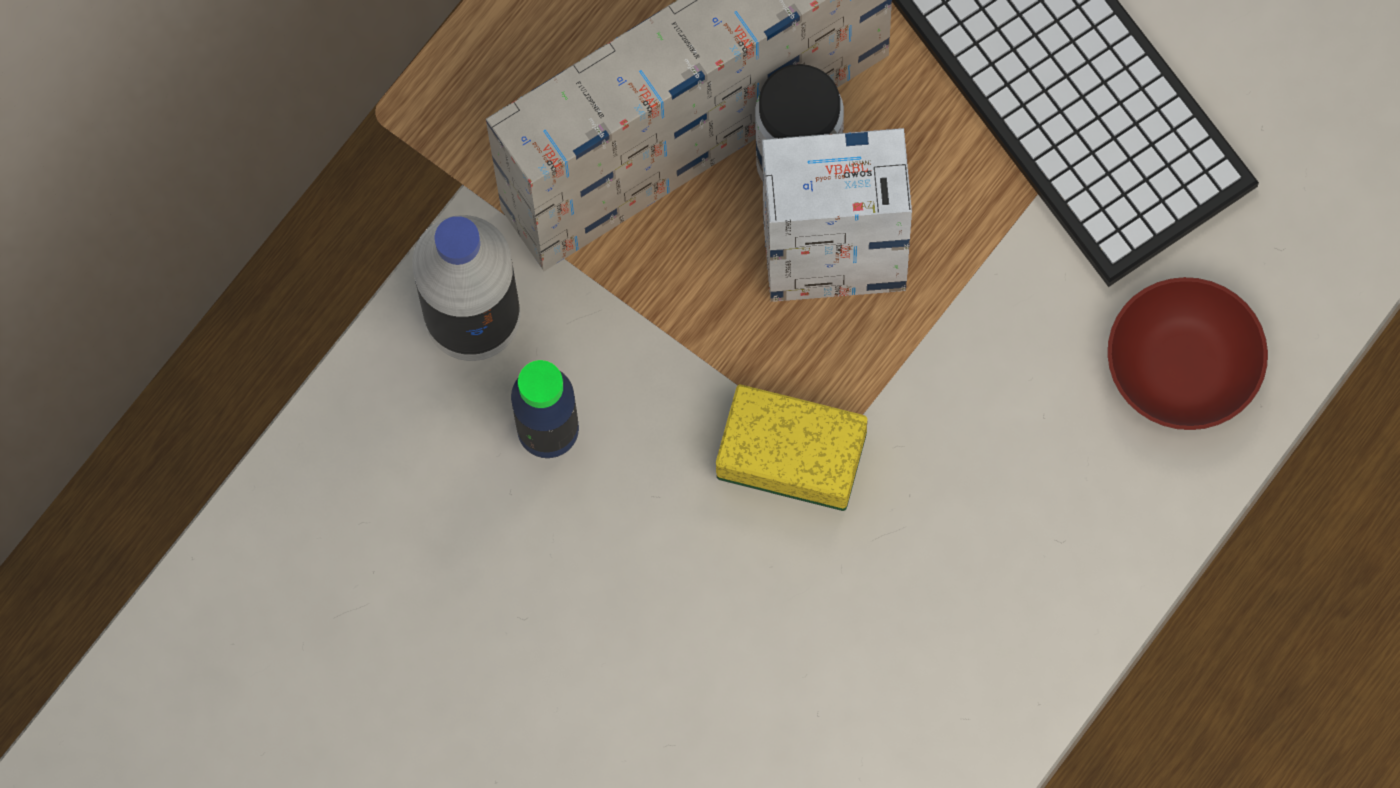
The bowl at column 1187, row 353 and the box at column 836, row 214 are 0.30m apart.
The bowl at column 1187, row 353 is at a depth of 3.40m.
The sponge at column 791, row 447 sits 3.35m from the camera.
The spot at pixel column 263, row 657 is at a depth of 3.35m.
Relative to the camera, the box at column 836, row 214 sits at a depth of 3.26m.
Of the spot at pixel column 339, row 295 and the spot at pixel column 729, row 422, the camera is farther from the spot at pixel column 339, row 295.
